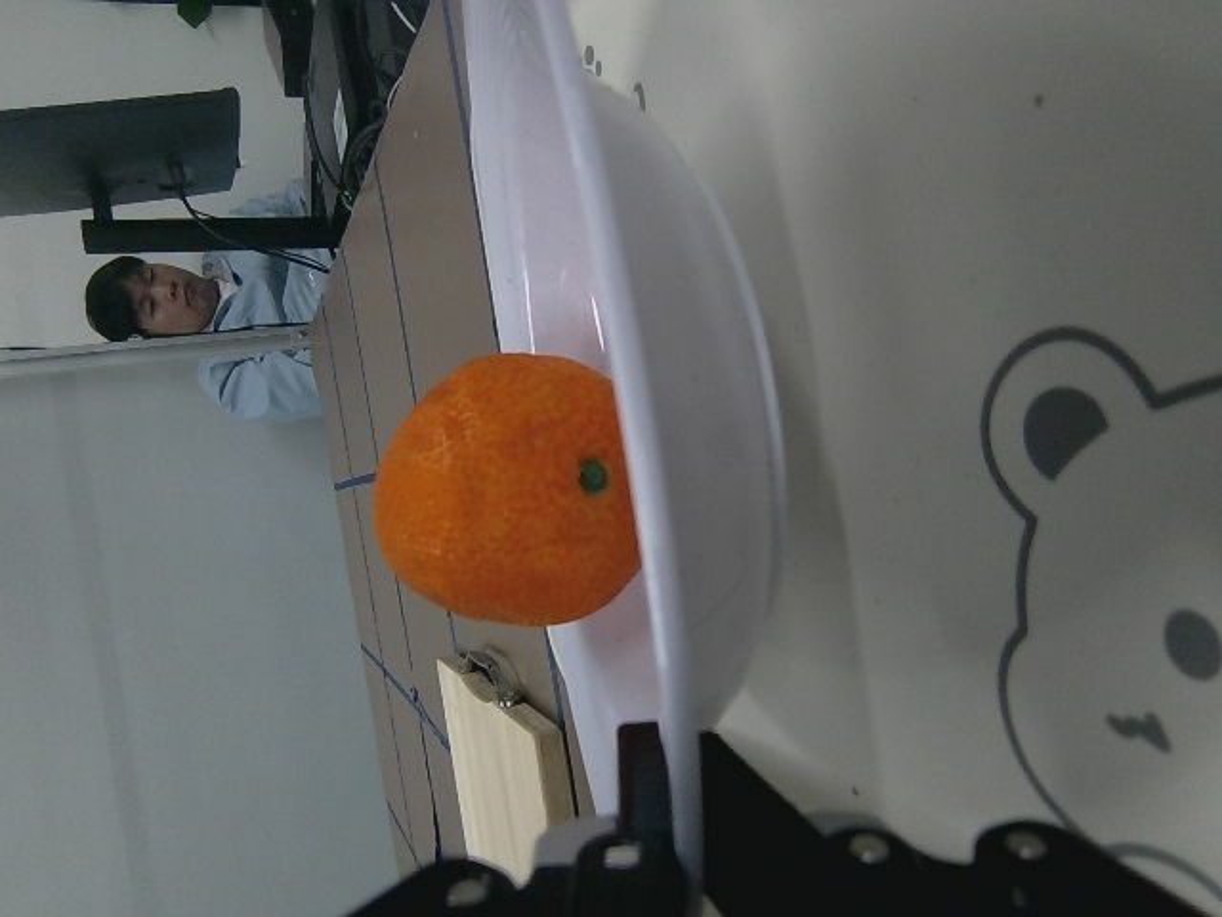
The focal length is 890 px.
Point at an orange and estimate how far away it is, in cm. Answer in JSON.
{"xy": [503, 497], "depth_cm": 14.6}
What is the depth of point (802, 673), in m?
0.23
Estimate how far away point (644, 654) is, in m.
0.20
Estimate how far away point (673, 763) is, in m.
0.12
